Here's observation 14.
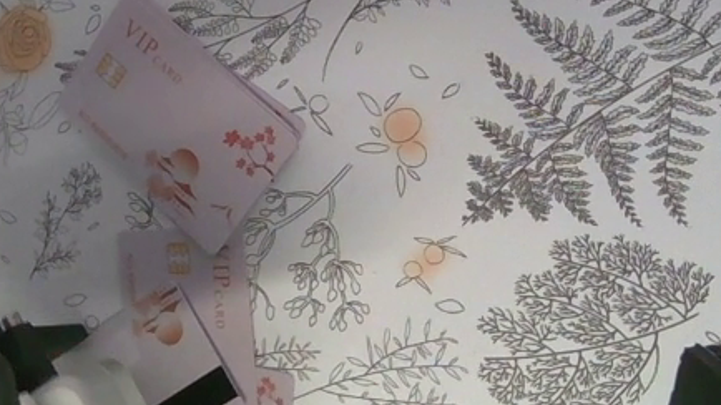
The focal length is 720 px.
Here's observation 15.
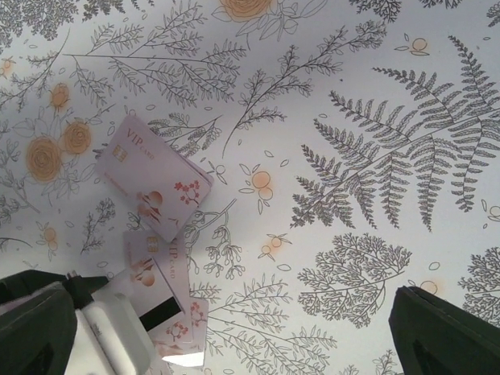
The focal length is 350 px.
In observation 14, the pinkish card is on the left.
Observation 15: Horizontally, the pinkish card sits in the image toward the left.
